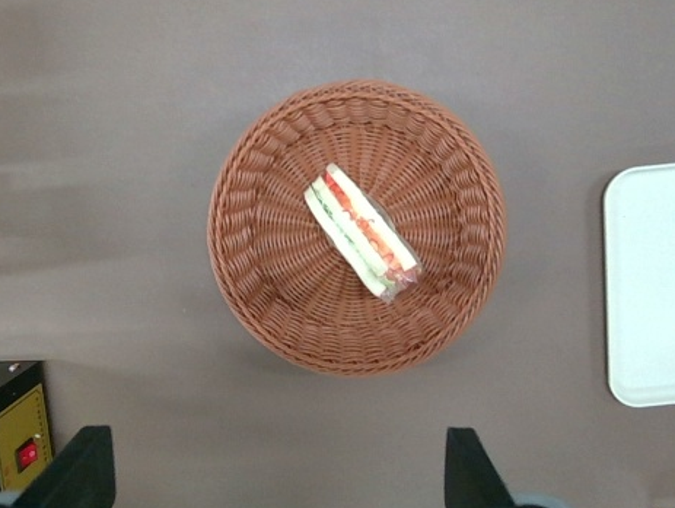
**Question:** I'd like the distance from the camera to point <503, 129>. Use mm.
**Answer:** 597 millimetres

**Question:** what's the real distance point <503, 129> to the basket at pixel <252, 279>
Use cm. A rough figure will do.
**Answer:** 31 centimetres

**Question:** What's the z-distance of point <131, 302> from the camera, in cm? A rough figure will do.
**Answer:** 63 centimetres

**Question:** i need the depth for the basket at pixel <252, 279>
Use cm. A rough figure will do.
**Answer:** 60 centimetres

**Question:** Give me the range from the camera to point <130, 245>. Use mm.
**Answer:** 618 millimetres

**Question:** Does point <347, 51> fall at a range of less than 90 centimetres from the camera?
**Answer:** yes

